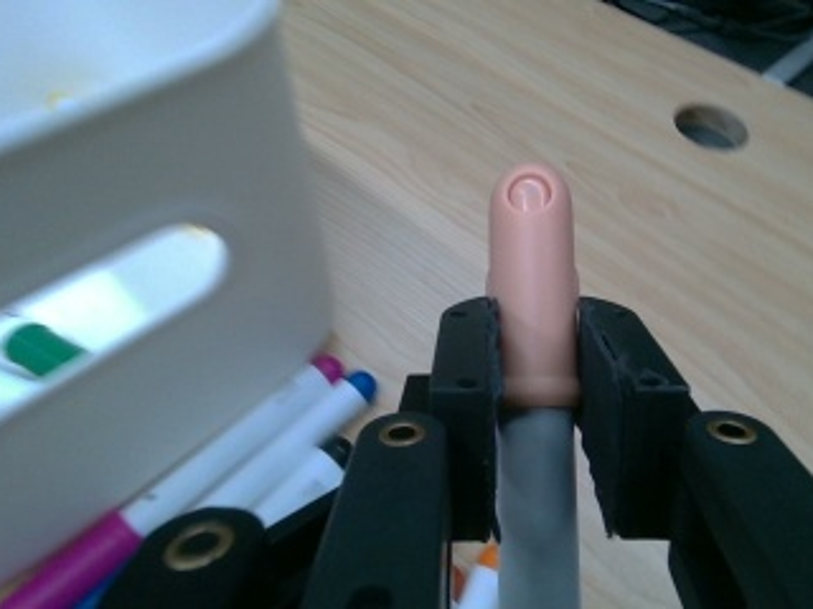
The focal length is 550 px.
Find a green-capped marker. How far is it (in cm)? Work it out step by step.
Pixel: (39, 348)
Endpoints: (30, 372), (53, 332)
Size in pixels = √((53 − 30)² + (372 − 332)²) = 46 px
Actual size ≈ 1.7 cm
Depth = focal length × actual size / size in pixels = 550 × 1.7 / 46 = 20.3 cm
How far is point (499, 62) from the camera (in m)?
0.38
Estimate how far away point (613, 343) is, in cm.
8.7
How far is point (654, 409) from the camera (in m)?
0.07
